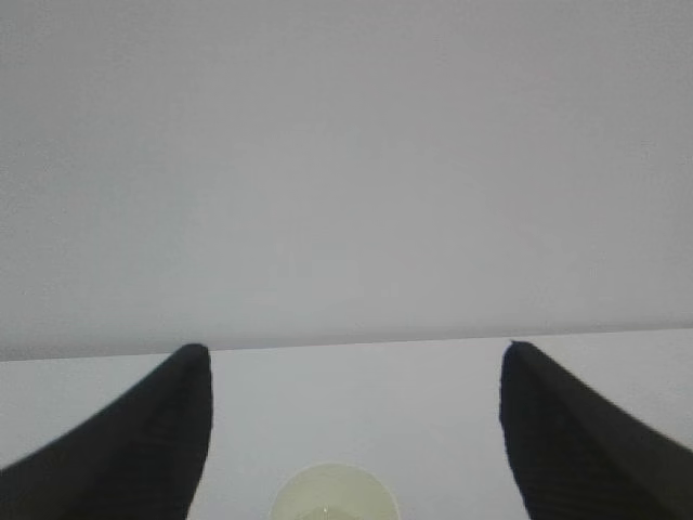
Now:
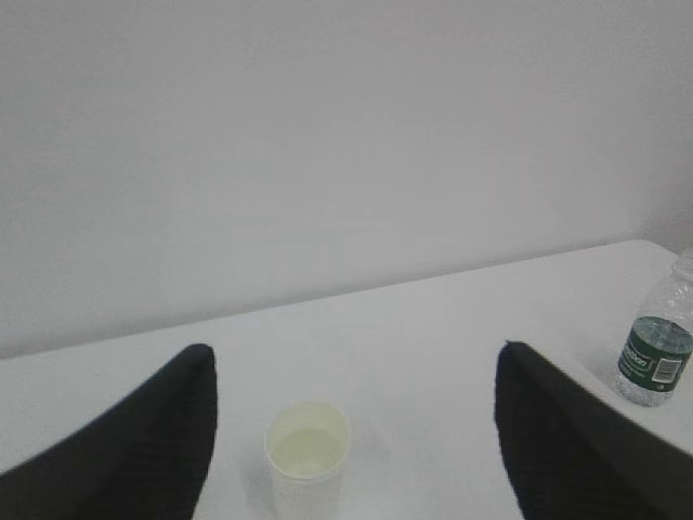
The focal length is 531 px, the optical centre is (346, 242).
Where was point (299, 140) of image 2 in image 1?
[353, 140]
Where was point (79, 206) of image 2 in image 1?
[76, 184]
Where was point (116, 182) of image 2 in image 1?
[125, 160]
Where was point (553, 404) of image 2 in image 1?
on the gripper
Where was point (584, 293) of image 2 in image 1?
[690, 382]
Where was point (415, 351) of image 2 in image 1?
[475, 428]
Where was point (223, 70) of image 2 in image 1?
[274, 38]
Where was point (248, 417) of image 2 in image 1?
[243, 487]
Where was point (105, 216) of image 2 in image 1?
[106, 202]
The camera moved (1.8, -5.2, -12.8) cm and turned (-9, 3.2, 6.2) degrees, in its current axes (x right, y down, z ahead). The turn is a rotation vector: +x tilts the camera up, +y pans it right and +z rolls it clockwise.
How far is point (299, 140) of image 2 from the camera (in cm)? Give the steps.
Same point in image 1: (353, 140)
Lens distortion: small
Corrected for the turn = (353, 140) rotated by (9, -3.2, -6.2) degrees = (307, 51)
Shift in y = 51 − 140 = -89 px
Pixels from centre = 51 − 242 = -191 px
Depth = (focal length × move down − pixels from centre × move ahead) ÷ shift = (531 × (-5.2) − (-191) × (-12.8)) ÷ (-89) = (-2761.2 − 2444.8) ÷ (-89) = -5206 ÷ (-89) = 58.5 cm
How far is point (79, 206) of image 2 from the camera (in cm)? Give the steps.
Same point in image 1: (76, 184)
Lens distortion: small
Corrected for the turn = (76, 184) rotated by (9, -3.2, -6.2) degrees = (20, 128)
Shift in y = 128 − 206 = -78 px
Pixels from centre = 128 − 242 = -114 px
Depth = (focal length × move down − pixels from centre × move ahead) ÷ shift = (531 × (-5.2) − (-114) × (-12.8)) ÷ (-78) = (-2761.2 − 1459.2) ÷ (-78) = -4220.4 ÷ (-78) = 54.1 cm
